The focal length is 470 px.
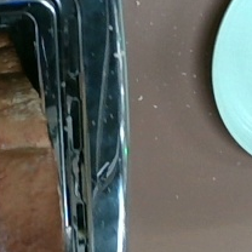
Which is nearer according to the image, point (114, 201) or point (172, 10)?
point (114, 201)

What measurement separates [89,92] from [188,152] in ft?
0.814

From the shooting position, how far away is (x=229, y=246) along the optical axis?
0.457 metres

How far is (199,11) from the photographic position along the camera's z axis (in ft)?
1.167

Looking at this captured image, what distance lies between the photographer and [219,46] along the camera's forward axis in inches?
13.66

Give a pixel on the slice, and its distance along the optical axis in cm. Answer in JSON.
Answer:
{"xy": [26, 179], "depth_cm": 12.9}

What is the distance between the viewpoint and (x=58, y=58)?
16.1cm

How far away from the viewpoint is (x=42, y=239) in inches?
4.95

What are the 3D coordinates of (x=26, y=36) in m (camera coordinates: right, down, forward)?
(-0.036, -0.032, 0.165)

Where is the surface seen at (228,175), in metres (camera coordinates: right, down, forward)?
(0.086, 0.041, 0.423)

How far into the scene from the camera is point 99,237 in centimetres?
19.7

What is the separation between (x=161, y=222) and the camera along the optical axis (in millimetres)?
430

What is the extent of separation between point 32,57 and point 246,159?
292 millimetres

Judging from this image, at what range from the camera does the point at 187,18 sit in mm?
356

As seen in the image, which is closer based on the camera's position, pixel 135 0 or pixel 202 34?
pixel 135 0

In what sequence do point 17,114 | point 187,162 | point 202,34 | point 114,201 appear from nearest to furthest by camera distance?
point 17,114
point 114,201
point 202,34
point 187,162

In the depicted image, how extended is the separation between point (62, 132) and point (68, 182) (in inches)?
0.82

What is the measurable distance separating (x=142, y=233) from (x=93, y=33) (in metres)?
0.300
